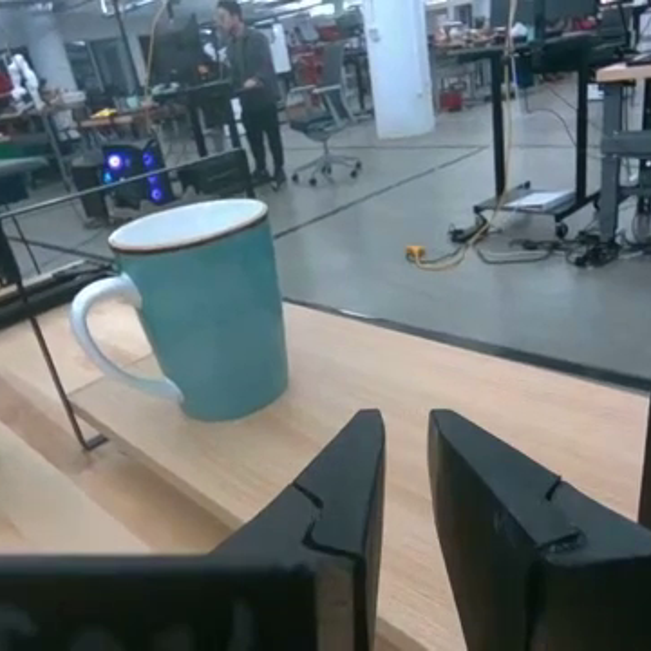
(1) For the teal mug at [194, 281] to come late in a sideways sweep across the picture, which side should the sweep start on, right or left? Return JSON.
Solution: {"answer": "right"}
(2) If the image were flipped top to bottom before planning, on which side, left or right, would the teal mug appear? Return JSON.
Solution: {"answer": "left"}
